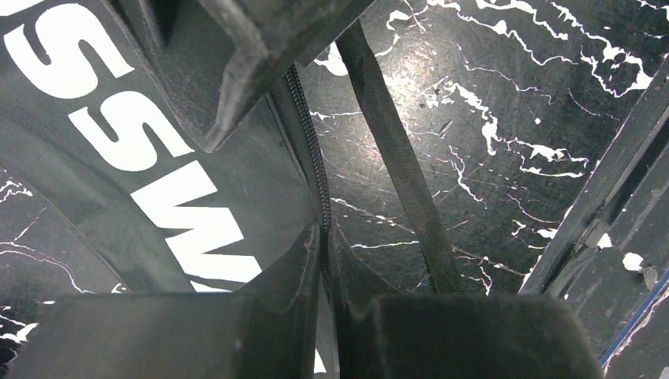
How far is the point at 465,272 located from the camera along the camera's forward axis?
0.762ft

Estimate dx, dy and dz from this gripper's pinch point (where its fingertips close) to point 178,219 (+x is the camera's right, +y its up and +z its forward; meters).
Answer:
(-0.077, 0.003, 0.032)

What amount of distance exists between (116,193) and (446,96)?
191mm

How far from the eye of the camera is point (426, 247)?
0.224m

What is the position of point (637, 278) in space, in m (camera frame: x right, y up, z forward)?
(0.225, -0.062, 0.246)

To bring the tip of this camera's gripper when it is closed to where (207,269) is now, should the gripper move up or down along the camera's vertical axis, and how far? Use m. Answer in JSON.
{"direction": "down", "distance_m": 0.025}

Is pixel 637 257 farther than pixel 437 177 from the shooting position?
Yes

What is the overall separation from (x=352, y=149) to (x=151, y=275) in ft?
0.450

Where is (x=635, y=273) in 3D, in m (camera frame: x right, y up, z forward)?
(0.223, -0.058, 0.245)

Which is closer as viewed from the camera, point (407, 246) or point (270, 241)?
point (270, 241)

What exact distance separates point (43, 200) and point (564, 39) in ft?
1.029

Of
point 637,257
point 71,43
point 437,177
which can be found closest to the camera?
point 71,43

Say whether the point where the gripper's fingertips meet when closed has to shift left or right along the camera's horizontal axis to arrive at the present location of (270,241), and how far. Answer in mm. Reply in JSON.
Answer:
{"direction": "left", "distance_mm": 29}

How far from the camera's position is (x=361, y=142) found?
201 mm

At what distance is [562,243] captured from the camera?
0.235 metres

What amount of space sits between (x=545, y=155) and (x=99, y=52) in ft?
0.823

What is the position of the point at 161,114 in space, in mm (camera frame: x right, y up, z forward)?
(-79, 38, 161)

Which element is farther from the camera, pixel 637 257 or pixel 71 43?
pixel 637 257

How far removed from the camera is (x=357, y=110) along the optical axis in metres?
0.196

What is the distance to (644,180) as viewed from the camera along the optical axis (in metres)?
0.226

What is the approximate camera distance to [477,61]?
0.193m

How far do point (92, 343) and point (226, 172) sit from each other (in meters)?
0.144

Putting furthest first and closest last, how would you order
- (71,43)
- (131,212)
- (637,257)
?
(637,257)
(131,212)
(71,43)

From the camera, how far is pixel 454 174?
0.211m

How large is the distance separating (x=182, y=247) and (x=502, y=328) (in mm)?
184

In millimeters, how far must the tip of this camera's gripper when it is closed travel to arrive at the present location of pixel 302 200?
34

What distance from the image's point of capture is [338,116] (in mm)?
196
